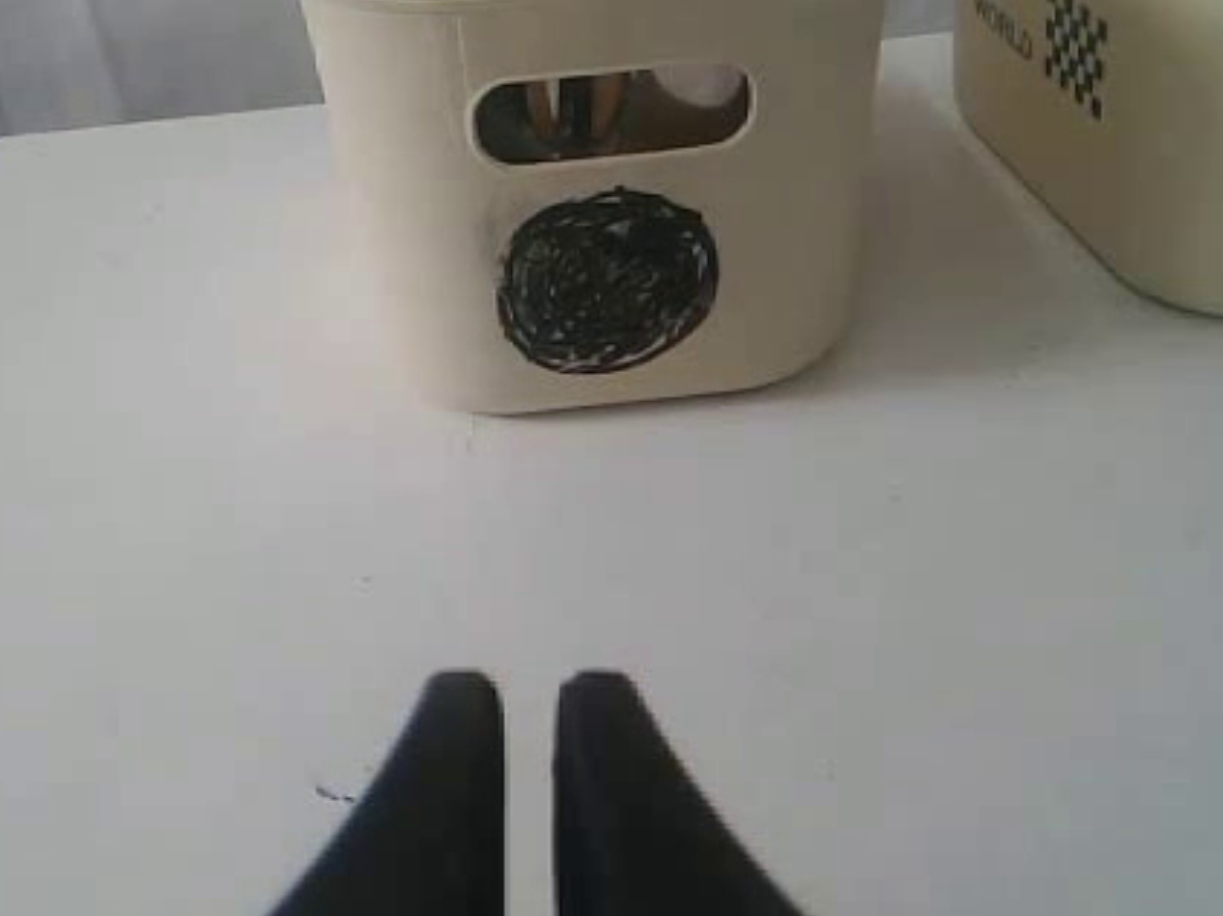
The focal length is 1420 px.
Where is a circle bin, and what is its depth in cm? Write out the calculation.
Pixel: (427, 198)
Endpoints: (335, 126), (876, 64)
Span in pixels = √((876 − 335)² + (126 − 64)²) = 545 px
Actual span ≈ 15.2 cm
Distance = focal length × actual span ÷ span in pixels = 1420 × 15.2 ÷ 545 = 39.6 cm
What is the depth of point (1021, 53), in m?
0.53
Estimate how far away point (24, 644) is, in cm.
41.1
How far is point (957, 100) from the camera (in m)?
0.62
